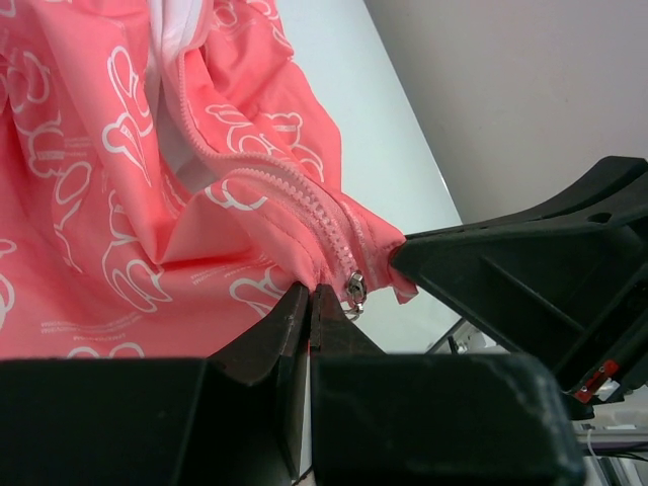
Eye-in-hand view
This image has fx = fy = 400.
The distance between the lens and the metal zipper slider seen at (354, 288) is 0.156 m.
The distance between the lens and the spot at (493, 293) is 0.162 m.
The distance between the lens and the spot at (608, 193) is 0.171 m.
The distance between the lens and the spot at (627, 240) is 0.153 m.
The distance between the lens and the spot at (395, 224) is 0.511 m.
